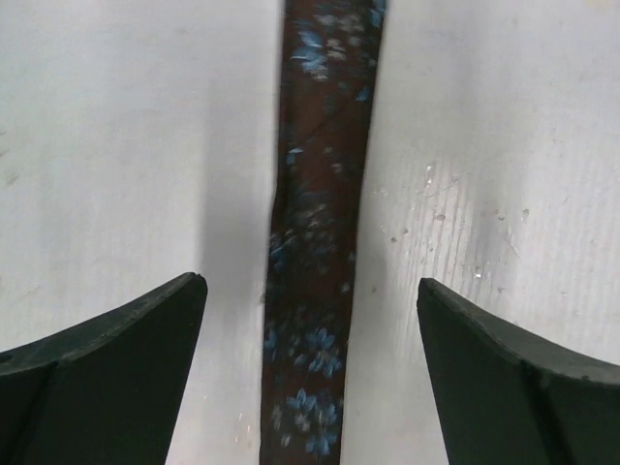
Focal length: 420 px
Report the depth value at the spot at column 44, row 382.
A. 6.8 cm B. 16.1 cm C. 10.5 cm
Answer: A
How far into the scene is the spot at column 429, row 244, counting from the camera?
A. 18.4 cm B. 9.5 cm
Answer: A
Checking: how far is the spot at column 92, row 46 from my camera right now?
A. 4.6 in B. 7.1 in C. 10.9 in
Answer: B
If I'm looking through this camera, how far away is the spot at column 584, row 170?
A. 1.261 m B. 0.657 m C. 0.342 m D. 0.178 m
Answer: D
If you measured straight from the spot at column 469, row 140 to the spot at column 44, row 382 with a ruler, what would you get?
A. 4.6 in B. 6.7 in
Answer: B
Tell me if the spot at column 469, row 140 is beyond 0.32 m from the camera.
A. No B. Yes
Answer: A
